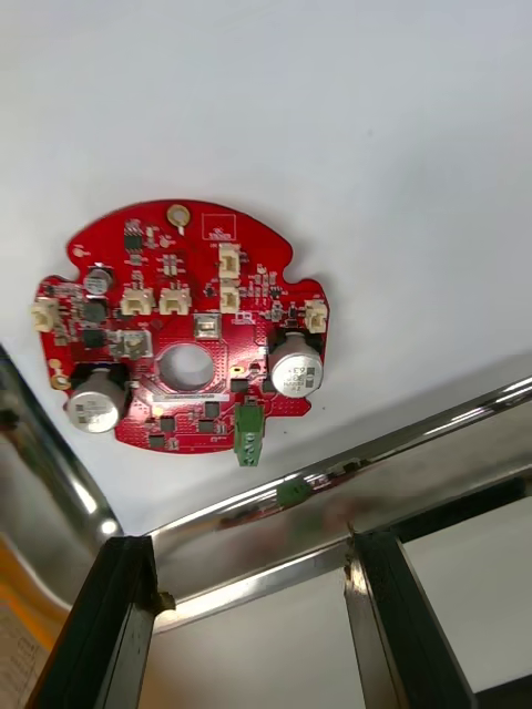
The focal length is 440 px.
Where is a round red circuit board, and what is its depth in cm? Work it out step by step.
Position in the image: (184, 326)
Endpoints: (34, 302), (324, 350)
Size in pixels = √((324 - 34)² + (350 - 302)²) = 294 px
True size ≈ 9.0 cm
Distance = focal length × true size / size in pixels = 440 × 9.0 / 294 = 13.5 cm
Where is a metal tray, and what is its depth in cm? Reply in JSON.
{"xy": [333, 476], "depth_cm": 16.1}
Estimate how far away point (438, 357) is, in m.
0.16
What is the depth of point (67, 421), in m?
0.16
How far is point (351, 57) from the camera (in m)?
0.13
